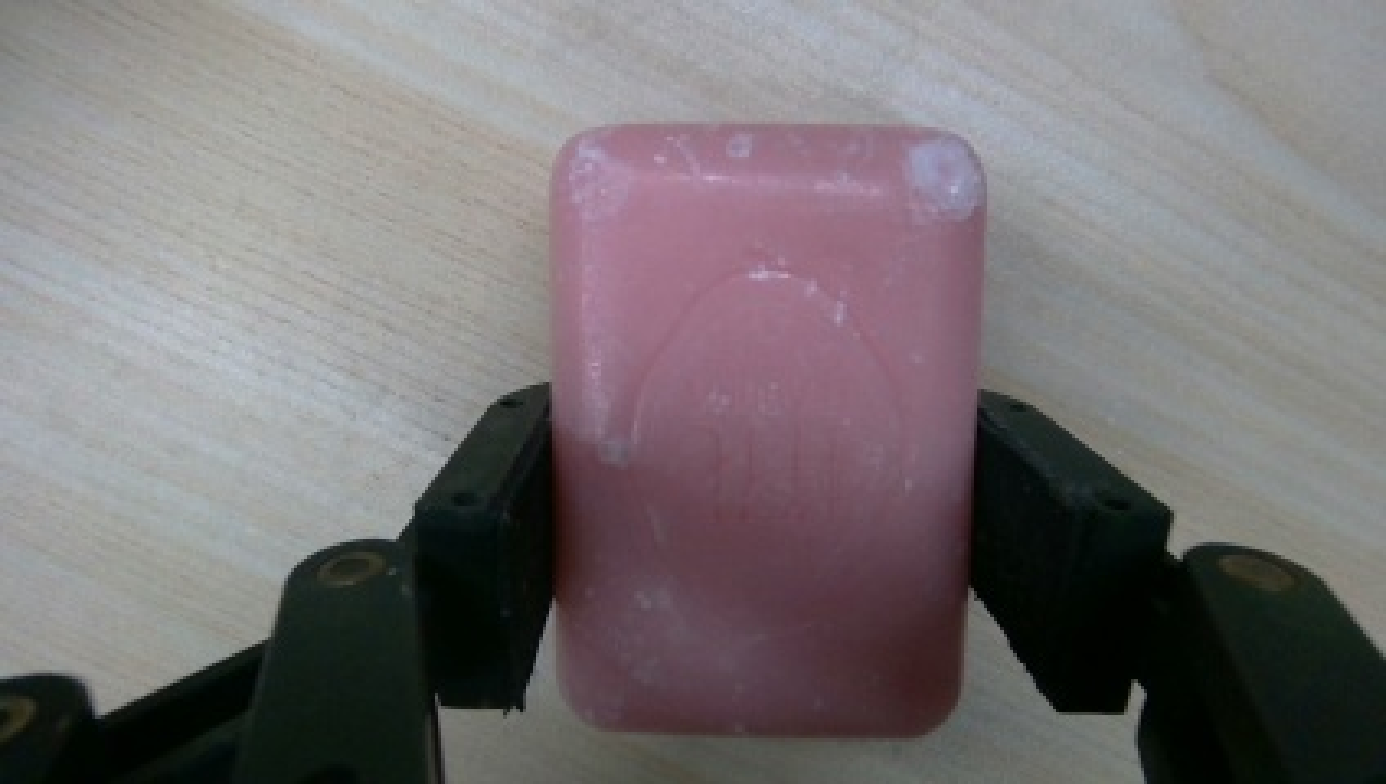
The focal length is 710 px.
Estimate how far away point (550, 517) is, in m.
0.087
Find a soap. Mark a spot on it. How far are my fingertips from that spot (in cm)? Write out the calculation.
Where the fingertips would meet: at (748, 432), depth ≈ 11.2 cm
Soap: at (766, 246), depth ≈ 7.8 cm
Ahead = object depth - fingertip depth = 7.8 - 11.2 = -3.4 cm
Right of the fingertips ≈ -0.1 cm
Down from the fingertips ≈ -2.2 cm
Straight-line distance = sqrt(ahead^2 + right^2 + down^2) = sqrt((-3.4)^2 + (-0.1)^2 + (-2.2)^2) = 4.1 cm
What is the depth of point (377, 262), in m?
0.113
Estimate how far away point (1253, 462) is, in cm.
11.5
